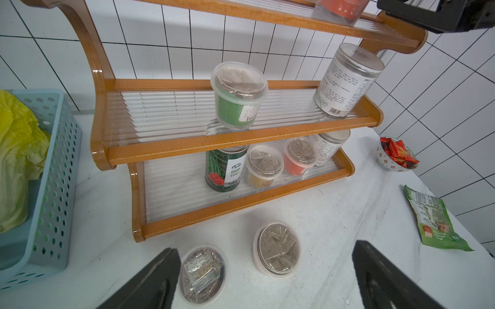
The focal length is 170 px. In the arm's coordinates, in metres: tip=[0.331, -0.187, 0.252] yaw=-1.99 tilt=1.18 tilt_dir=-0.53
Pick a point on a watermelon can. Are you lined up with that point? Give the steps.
Watermelon can: pixel (225, 160)
Going straight down, the gripper lands at: (218, 284)
Gap right in the image: about -0.013 m (measured in the arm's xy plane; from this camera angle, the point appears right of the landing spot)
Gap up in the image: about 0.147 m
Image right, in the arm's axes = (cos(yaw), sin(yaw)) = (cos(-1.99), sin(-1.99)) = (-0.407, -0.913)
Image up, in the arm's axes = (-sin(yaw), cos(yaw)) = (0.913, -0.407)
Move = gap right * image right + gap up * image up = -0.013 * (-0.407, -0.913) + 0.147 * (0.913, -0.407) = (0.140, -0.048) m
Goal = tip + move = (0.331, -0.187) + (0.140, -0.048) = (0.471, -0.235) m
Distance to move = sqrt(0.140^2 + (-0.048)^2) = 0.148 m
Lined up (within 0.02 m)? 0.148 >= 0.02, so no
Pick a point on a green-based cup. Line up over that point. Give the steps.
Green-based cup: pixel (239, 84)
Going straight down, the gripper lands at: (218, 284)
Gap right in the image: about -0.014 m (measured in the arm's xy plane; from this camera angle, the point appears right of the landing spot)
Gap up in the image: about 0.188 m
Image right, in the arm's axes = (cos(yaw), sin(yaw)) = (cos(-1.99), sin(-1.99)) = (-0.407, -0.913)
Image up, in the arm's axes = (-sin(yaw), cos(yaw)) = (0.913, -0.407)
Move = gap right * image right + gap up * image up = -0.014 * (-0.407, -0.913) + 0.188 * (0.913, -0.407) = (0.177, -0.064) m
Goal = tip + move = (0.331, -0.187) + (0.177, -0.064) = (0.508, -0.251) m
Distance to move = sqrt(0.177^2 + (-0.064)^2) = 0.188 m
Lined up already (within 0.02 m)? 0.188 >= 0.02, so no
